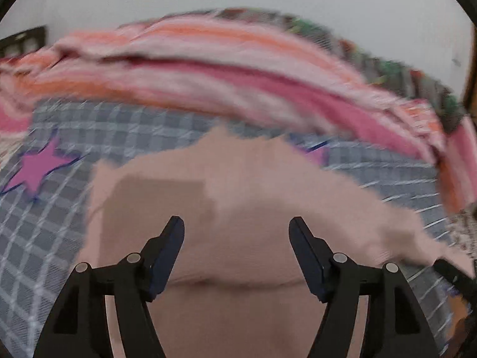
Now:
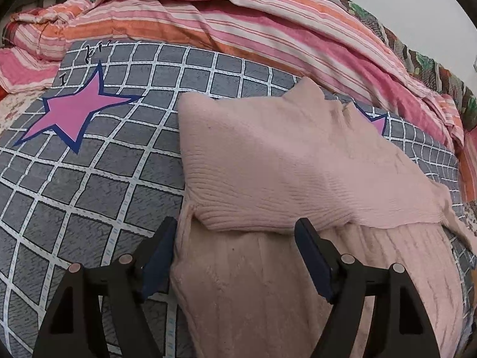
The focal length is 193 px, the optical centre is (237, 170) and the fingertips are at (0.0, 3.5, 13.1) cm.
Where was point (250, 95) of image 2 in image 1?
[167, 145]
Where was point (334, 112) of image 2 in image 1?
[254, 152]
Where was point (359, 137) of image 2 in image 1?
[285, 174]
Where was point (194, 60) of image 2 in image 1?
[124, 117]
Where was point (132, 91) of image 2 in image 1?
[78, 150]
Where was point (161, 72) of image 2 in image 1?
[99, 131]
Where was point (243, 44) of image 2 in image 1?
[165, 94]
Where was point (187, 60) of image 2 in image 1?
[118, 118]
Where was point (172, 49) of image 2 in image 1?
[108, 108]
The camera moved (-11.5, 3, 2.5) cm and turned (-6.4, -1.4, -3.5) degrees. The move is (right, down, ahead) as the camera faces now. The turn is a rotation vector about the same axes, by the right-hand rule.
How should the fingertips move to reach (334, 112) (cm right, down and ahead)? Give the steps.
In image 1: (254, 152)
Lens distortion: too large to triangulate
Depth by eye ≈ 25.9 cm
Right of the camera ≈ 15.0 cm
Down from the camera ≈ -8.9 cm
Offset = (right, down, depth) - fingertips = (15.0, -8.9, 25.9) - (0.0, 3.5, 13.1) = (15.0, -12.4, 12.8) cm
If I closed now, would that point be between the fingertips? no
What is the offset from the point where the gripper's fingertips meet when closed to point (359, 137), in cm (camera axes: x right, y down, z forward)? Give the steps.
In image 1: (285, 174)
Lens distortion: too large to triangulate
Depth by eye ≈ 24.3 cm
Right of the camera ≈ 18.3 cm
Down from the camera ≈ -5.0 cm
Offset = (right, down, depth) - fingertips = (18.3, -5.0, 24.3) - (0.0, 3.5, 13.1) = (18.3, -8.5, 11.2) cm
If I closed now, would that point be between the fingertips? no
